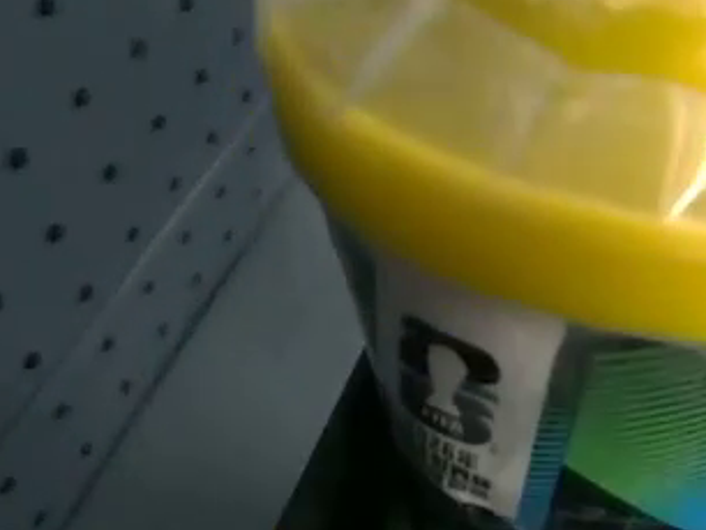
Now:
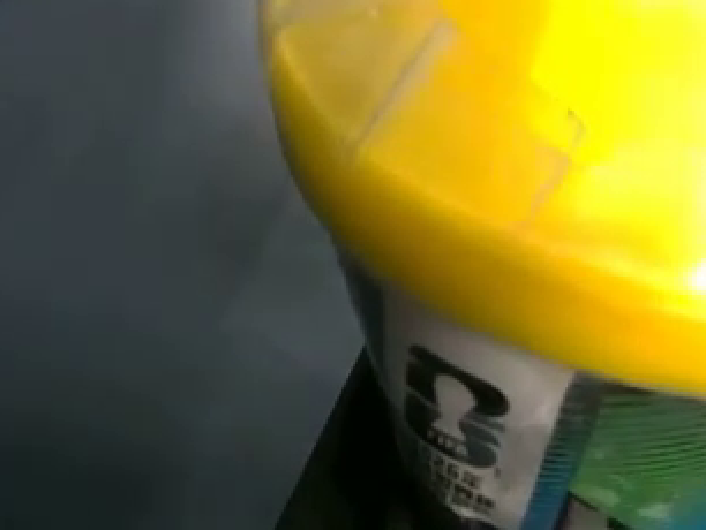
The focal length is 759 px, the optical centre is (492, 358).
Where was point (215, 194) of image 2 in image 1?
hidden
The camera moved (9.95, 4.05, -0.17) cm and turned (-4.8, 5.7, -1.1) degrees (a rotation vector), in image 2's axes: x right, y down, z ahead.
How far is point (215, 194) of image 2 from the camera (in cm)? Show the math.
In image 1: hidden, so can't triangulate
Estimated depth ≈ 29.7 cm
